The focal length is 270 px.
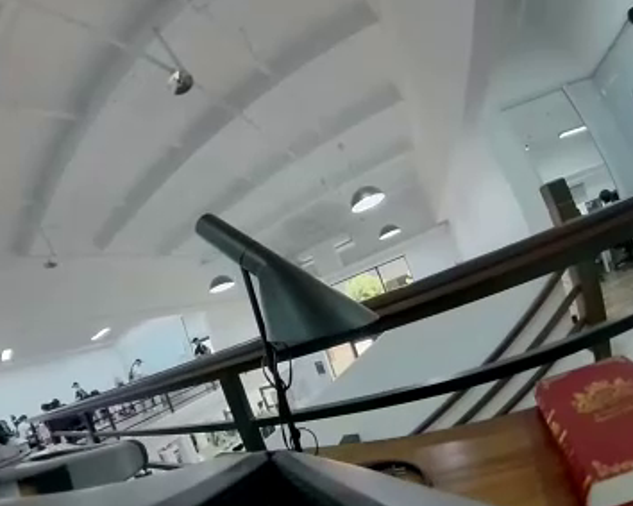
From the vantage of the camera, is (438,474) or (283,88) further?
(283,88)

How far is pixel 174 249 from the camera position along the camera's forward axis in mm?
6009

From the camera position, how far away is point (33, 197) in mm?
2700

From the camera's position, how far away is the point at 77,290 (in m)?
4.26

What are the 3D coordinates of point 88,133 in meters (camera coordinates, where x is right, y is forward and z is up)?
(-2.619, 2.588, 1.622)

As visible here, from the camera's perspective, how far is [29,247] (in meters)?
3.29

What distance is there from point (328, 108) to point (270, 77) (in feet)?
3.82

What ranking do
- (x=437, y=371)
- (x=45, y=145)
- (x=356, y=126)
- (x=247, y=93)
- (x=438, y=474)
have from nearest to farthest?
(x=438, y=474) → (x=437, y=371) → (x=45, y=145) → (x=247, y=93) → (x=356, y=126)

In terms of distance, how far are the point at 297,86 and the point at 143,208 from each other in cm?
325.7

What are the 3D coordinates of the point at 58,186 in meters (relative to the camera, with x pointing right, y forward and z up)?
(-3.518, 2.872, 1.167)

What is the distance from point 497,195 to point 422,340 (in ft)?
8.04

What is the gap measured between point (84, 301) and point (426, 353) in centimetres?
606.9

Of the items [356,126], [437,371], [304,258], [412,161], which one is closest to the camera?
[437,371]

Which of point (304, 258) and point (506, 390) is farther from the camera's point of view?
point (304, 258)

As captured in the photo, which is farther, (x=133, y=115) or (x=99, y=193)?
(x=99, y=193)

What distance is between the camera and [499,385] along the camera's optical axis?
6.326 ft

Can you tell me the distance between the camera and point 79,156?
2751mm

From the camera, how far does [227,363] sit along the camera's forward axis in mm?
746

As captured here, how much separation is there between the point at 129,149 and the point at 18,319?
412.7cm

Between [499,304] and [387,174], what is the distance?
497.1 cm

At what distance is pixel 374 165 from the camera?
6.06m

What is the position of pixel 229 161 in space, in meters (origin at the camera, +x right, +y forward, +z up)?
(-1.412, 4.497, 1.587)

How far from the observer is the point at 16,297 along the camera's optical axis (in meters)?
3.27
